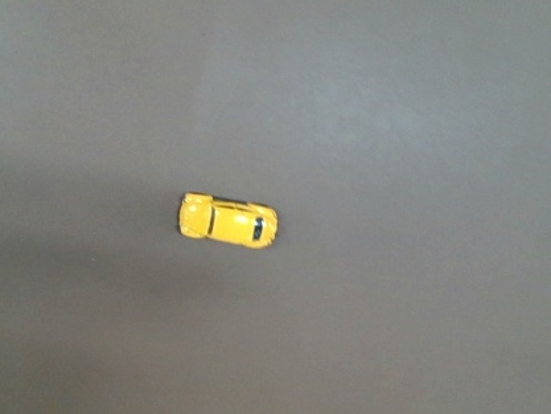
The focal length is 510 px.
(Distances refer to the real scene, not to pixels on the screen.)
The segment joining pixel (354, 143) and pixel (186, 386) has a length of 13.4 in.
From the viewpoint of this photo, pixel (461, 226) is 22.7 in away.
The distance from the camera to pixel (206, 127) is 21.9 in.
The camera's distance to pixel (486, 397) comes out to 23.5 in.
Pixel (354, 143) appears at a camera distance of 22.2 in.
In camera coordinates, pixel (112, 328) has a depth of 22.7 in.
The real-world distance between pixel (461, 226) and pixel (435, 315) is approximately 4.1 in.
